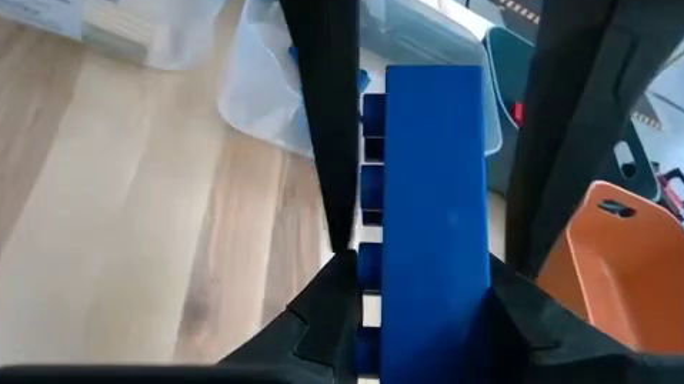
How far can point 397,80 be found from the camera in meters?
0.10

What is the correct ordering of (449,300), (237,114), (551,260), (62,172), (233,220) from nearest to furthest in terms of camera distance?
(449,300), (62,172), (233,220), (237,114), (551,260)

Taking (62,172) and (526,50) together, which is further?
(526,50)

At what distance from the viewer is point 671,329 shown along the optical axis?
1.306 ft

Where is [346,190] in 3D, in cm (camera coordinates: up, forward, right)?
(0.0, 9.6, 0.1)

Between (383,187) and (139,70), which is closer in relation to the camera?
(383,187)

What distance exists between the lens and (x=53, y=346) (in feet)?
0.70

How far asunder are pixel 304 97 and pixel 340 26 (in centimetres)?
1.5

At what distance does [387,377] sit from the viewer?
8.0cm

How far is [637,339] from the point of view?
1.363 ft

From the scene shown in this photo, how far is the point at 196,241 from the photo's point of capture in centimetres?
27.0

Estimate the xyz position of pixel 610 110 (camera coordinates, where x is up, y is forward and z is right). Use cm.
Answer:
(1.6, 8.8, 5.2)

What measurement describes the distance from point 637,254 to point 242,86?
395mm

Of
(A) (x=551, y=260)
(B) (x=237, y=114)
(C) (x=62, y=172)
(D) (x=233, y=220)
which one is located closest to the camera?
(C) (x=62, y=172)

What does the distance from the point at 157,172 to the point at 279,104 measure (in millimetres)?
86

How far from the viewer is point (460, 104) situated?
0.09 meters

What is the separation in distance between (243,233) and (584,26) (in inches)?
9.09

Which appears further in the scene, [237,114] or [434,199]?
[237,114]

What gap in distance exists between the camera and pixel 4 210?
0.755 ft

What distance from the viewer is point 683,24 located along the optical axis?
82 millimetres

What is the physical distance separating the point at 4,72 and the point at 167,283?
15.2 centimetres

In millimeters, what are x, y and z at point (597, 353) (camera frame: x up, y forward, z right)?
(-21, 60, 34)

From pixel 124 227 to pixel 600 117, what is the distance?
23.7 cm
